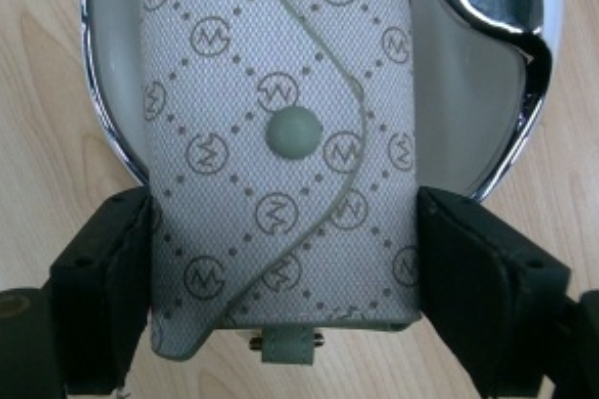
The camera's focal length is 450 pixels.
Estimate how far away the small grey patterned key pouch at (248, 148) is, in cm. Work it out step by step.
Actual size ~ 5.1 cm
Endpoints: (151, 151), (413, 143)
Size in pixels = sqrt((413 - 151)**2 + (151 - 143)**2) = 262 px
Distance = focal length * actual size / size in pixels = 450 * 5.1 / 262 = 8.8 cm
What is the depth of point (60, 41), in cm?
19.2
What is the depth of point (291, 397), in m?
0.228
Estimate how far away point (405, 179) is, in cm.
8.7
